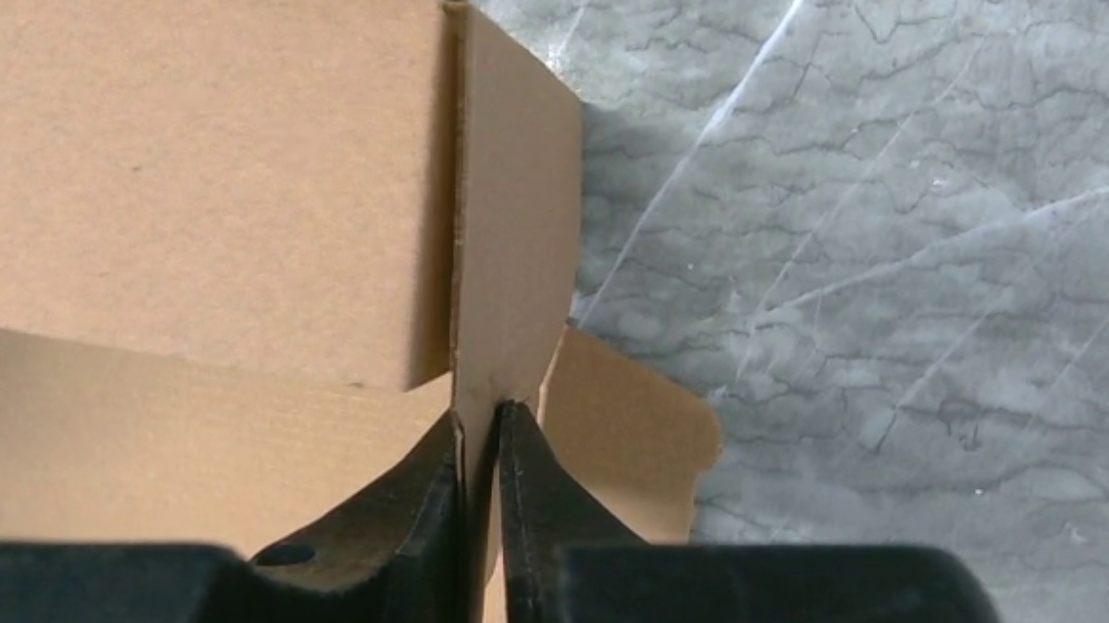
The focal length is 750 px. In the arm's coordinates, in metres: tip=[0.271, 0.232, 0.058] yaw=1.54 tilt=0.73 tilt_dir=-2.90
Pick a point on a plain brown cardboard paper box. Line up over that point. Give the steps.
Plain brown cardboard paper box: at (218, 237)
Going straight down, the gripper lands at: (535, 370)
Offset right in the picture ≈ -0.020 m
Offset up in the picture ≈ 0.039 m
Picture right, in the arm's axes = (cos(yaw), sin(yaw)) = (cos(1.54), sin(1.54)) = (0.031, 1.000)
Picture up, in the arm's axes = (-sin(yaw), cos(yaw)) = (-1.000, 0.031)
Move = offset right × picture right + offset up × picture up = -0.020 × (0.031, 1.000) + 0.039 × (-1.000, 0.031) = (-0.040, -0.019) m
Target = tip + move = (0.271, 0.232) + (-0.040, -0.019) = (0.231, 0.213) m
Length of the move = √((-0.040)² + (-0.019)²) = 0.044 m
Lined up to begin with (within 0.02 m)? 0.044 ≥ 0.02, so no
